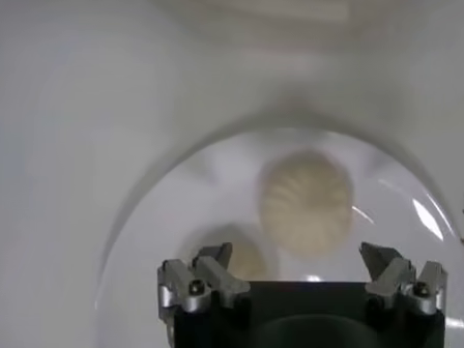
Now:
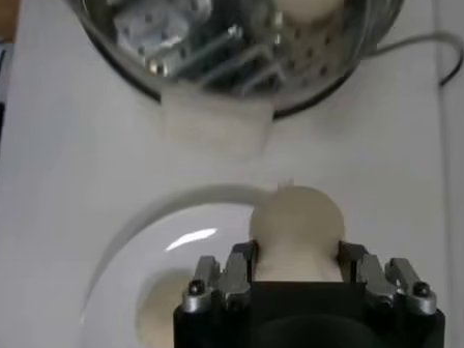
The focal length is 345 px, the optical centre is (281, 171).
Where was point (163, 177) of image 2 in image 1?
[196, 97]
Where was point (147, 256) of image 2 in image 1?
[183, 205]
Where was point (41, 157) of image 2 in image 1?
[28, 77]
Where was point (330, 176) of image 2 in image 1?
[427, 88]
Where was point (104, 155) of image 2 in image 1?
[113, 71]
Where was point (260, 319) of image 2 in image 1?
on the gripper
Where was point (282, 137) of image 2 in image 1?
[356, 36]
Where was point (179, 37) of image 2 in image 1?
out of view
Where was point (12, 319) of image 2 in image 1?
[5, 299]
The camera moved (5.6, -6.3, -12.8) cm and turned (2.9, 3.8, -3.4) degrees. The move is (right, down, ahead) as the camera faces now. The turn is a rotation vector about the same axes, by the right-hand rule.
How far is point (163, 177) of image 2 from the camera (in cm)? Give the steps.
Same point in image 1: (196, 97)
Lens distortion: small
Corrected for the turn = (196, 97) rotated by (-2.9, -3.8, 3.4) degrees = (176, 108)
Disparity in y = 108 - 177 = -69 px
Pixels from centre = 108 - 171 = -63 px
Depth = (focal length · move down - pixels from centre · move ahead) / disparity = (345 · (-6.3) - (-63) · (-12.8)) / (-69) = (-2173.5 - 806.4) / (-69) = -2979.9 / (-69) = 43.2 cm
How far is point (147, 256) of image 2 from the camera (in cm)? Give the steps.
Same point in image 1: (183, 205)
Lens distortion: small
Corrected for the turn = (183, 205) rotated by (-2.9, -3.8, 3.4) degrees = (155, 217)
Disparity in y = 217 - 256 = -39 px
Pixels from centre = 217 - 171 = 46 px
Depth = (focal length · move down - pixels from centre · move ahead) / disparity = (345 · (-6.3) - 46 · (-12.8)) / (-39) = (-2173.5 - (-588.8)) / (-39) = -1584.7 / (-39) = 40.6 cm
